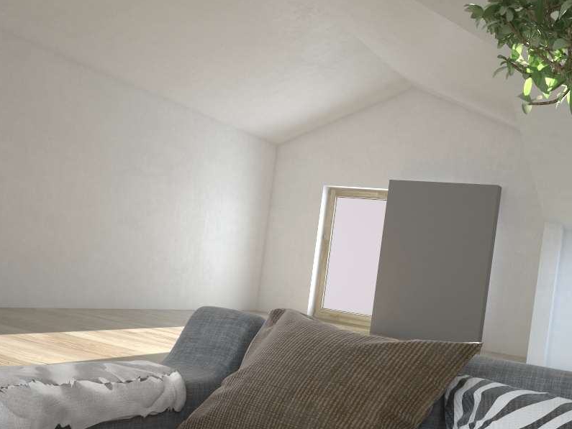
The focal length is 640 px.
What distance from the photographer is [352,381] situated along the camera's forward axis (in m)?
1.16

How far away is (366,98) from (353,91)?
1.25 ft

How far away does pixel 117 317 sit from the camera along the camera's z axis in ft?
23.6

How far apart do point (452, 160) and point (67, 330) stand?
18.8 feet

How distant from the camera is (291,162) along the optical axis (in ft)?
34.9

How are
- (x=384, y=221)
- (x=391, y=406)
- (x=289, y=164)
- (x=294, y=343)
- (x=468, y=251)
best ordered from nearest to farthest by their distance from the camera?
(x=391, y=406) → (x=294, y=343) → (x=468, y=251) → (x=384, y=221) → (x=289, y=164)

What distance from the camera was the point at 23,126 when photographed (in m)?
7.08

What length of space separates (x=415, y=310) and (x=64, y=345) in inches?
203

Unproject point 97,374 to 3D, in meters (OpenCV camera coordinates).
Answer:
(-0.36, 0.31, 1.26)

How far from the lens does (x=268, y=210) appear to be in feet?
35.2

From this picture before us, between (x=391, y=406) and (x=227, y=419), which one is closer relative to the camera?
(x=391, y=406)

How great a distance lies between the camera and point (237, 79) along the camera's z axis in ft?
28.0

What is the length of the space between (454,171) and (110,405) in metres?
8.38

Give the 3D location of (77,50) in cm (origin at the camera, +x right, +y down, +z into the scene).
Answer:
(-223, -175, 739)

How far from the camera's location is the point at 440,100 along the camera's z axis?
30.6 ft

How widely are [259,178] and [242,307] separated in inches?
82.2

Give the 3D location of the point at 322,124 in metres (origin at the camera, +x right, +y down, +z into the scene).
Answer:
(0.59, -1.42, 10.34)

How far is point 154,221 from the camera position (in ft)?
28.4

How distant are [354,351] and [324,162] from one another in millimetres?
9153

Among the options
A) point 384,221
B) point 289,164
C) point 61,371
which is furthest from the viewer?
point 289,164

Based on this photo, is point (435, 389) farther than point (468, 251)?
No

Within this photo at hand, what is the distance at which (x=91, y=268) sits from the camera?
25.7ft
